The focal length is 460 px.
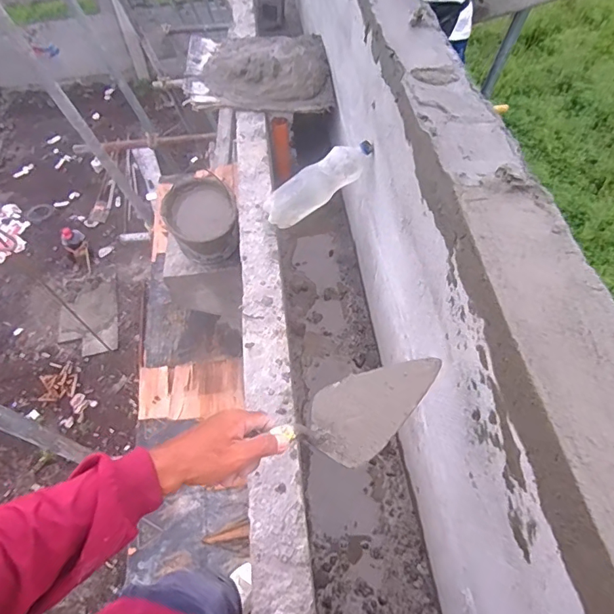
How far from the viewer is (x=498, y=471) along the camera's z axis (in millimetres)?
540

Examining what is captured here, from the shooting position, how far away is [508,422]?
0.495 metres

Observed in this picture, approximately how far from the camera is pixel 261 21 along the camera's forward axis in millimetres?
2370

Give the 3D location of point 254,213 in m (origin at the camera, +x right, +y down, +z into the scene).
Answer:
(-0.135, -0.242, 1.188)

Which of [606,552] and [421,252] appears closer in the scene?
[606,552]

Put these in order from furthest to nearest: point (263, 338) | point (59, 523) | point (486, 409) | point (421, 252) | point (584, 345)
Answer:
point (263, 338), point (421, 252), point (486, 409), point (584, 345), point (59, 523)

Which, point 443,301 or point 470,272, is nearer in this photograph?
point 470,272

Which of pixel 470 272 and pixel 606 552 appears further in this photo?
pixel 470 272

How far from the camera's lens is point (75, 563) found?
0.393m

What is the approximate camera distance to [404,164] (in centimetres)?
79.0

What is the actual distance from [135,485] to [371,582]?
28.17 inches

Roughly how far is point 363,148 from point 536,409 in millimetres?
765

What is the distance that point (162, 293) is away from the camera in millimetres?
1807

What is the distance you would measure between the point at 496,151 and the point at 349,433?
0.421m

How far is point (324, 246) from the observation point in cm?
148.0

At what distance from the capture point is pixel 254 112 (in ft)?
4.746

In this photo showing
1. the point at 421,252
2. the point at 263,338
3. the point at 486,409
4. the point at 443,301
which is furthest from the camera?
the point at 263,338

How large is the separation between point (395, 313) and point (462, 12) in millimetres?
1131

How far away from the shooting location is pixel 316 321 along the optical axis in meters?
1.309

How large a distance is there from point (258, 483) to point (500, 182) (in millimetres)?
606

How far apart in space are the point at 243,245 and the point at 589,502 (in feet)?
2.924

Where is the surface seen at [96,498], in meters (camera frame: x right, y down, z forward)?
(-0.184, 0.168, 0.403)

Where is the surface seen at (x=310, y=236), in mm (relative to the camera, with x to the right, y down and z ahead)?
(12, -234, 1524)
